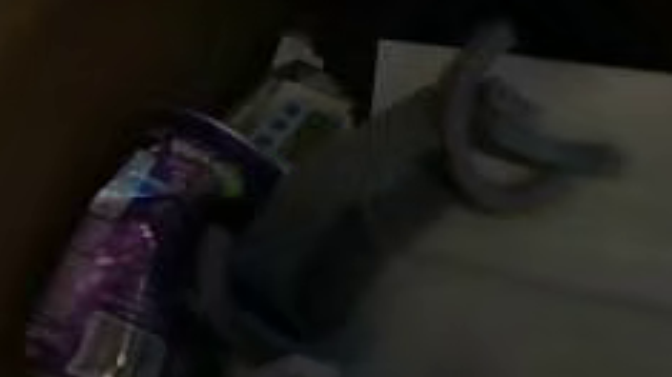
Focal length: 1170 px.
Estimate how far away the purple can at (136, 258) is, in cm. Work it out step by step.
True size ≈ 3.8 cm
Edge pixels: (78, 226), (186, 285)
Size in pixels = sqrt((186 - 78)^2 + (285 - 226)^2) = 123 px
Distance from the camera = focal length * true size / size in pixels = 1170 * 3.8 / 123 = 36.1 cm
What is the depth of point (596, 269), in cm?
39.3
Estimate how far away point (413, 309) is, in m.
0.39
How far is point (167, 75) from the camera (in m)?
0.38
